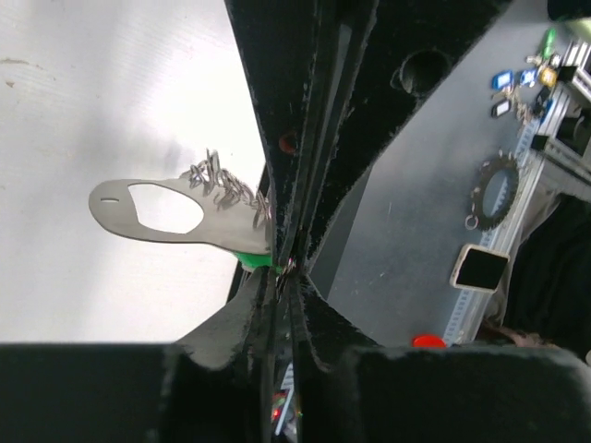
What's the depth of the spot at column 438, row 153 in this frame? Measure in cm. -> approx. 59.3 centimeters
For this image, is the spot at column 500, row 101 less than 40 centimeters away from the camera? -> nope
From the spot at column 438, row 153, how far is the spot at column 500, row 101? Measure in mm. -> approx. 155 millimeters
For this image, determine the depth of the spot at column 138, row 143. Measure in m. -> approx. 0.353 meters
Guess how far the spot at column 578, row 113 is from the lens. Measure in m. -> approx. 0.780 meters
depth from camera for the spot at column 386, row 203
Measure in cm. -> approx. 56.1 centimeters
